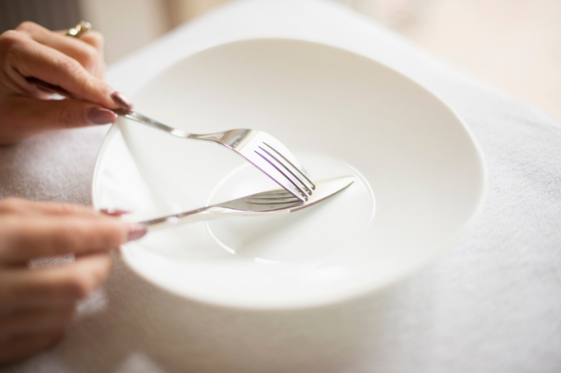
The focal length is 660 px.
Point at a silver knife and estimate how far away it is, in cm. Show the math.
Location: (257, 204)
Edge pixels: (140, 223), (353, 181)
Size in pixels = √((353 - 140)² + (223 - 181)²) = 217 px
True size ≈ 13.9 cm
Depth = focal length × true size / size in pixels = 660 × 13.9 / 217 = 42.3 cm
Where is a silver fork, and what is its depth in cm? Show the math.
Location: (236, 142)
Edge pixels: (30, 76), (313, 182)
Size in pixels = √((313 - 30)² + (182 - 76)²) = 302 px
True size ≈ 19.9 cm
Depth = focal length × true size / size in pixels = 660 × 19.9 / 302 = 43.5 cm
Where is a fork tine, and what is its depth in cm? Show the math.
Location: (288, 168)
Edge pixels: (263, 145), (312, 191)
Size in pixels = √((312 - 263)² + (191 - 145)²) = 67 px
True size ≈ 4.4 cm
Depth = focal length × true size / size in pixels = 660 × 4.4 / 67 = 43.3 cm
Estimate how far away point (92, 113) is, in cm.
45.0
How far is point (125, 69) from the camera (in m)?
0.58
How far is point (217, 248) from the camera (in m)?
0.40
